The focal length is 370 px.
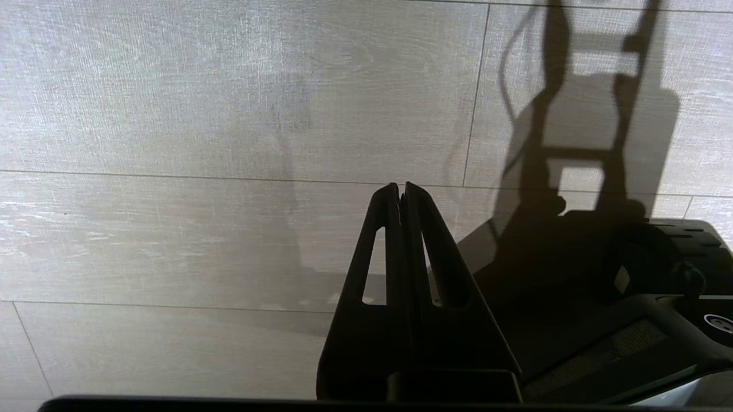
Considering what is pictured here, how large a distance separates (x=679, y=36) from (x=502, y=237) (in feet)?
0.91

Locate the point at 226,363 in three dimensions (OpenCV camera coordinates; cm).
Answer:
(-22.1, 24.1, 57.6)

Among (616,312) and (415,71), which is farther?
(415,71)

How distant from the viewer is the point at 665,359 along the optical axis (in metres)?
0.26

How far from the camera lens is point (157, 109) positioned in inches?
16.45

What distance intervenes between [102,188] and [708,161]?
728 millimetres

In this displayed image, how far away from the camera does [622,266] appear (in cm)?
43.4

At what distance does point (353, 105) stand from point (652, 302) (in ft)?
1.09

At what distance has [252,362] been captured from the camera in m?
0.57

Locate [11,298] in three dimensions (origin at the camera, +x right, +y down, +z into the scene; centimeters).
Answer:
(-51.6, 13.0, 53.3)

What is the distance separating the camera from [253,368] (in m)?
0.58

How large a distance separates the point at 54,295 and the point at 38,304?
3.4 centimetres

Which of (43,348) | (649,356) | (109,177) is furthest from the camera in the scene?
(43,348)

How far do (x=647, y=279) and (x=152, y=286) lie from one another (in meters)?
0.61

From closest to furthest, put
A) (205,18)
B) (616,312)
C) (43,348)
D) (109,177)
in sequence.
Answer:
(616,312), (205,18), (109,177), (43,348)

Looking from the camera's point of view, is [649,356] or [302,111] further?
[302,111]

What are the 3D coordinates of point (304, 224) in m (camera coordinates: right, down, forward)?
(-0.081, 0.019, 0.473)

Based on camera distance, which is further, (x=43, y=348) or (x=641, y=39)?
(x=43, y=348)

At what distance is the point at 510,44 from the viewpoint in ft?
1.27

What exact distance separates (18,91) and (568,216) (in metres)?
0.66

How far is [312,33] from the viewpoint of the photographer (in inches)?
15.14

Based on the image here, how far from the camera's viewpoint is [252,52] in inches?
15.47

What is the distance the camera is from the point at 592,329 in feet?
1.04
